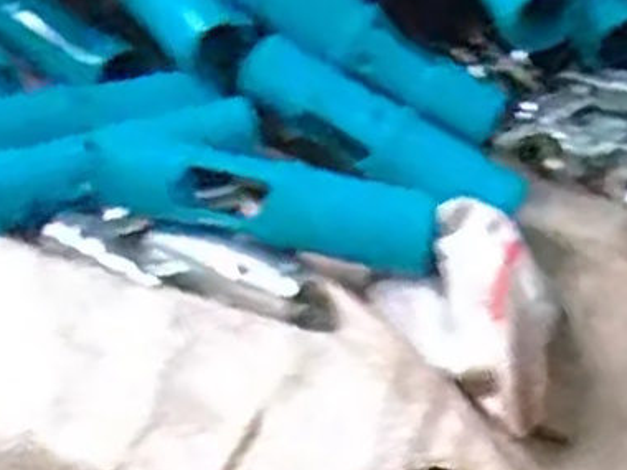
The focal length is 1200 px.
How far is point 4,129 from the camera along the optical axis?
1.557 ft

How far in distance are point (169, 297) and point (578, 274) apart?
166 millimetres

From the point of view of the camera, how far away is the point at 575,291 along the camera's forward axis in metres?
0.464

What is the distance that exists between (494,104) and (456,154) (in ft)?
0.099

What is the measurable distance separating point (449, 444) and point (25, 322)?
0.145 m

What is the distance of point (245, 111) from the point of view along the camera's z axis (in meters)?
0.477

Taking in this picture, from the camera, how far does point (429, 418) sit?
1.221 ft

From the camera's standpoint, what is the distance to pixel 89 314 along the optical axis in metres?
0.399

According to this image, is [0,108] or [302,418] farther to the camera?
[0,108]

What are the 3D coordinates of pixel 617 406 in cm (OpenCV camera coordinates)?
(11.0, 6.2, 42.5)

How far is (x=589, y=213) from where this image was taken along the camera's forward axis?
1.589 feet

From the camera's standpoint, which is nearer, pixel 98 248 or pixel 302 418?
pixel 302 418

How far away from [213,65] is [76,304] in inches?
5.09

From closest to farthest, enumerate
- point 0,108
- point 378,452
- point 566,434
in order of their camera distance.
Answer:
point 378,452 < point 566,434 < point 0,108

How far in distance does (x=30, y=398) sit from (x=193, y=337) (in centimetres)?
5.6

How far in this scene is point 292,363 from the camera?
38.7cm

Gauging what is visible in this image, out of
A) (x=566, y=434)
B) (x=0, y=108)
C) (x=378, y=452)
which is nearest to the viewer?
(x=378, y=452)

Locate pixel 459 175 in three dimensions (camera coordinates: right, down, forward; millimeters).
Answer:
(57, -23, 467)

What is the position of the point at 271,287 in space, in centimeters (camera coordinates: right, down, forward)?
(-1.5, 1.9, 42.0)

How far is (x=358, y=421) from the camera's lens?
37.0cm

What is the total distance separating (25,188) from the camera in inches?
18.25

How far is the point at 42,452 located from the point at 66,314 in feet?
0.174
